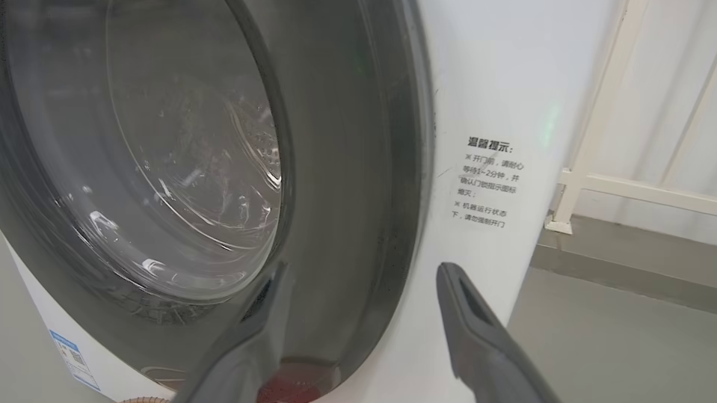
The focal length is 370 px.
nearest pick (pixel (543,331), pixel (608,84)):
Pixel (543,331).
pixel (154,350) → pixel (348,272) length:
9.8 in.
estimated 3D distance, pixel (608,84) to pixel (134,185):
37.7 in.
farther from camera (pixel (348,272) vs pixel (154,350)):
Pixel (154,350).
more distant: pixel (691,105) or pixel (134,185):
Pixel (691,105).
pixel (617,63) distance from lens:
33.3 in.
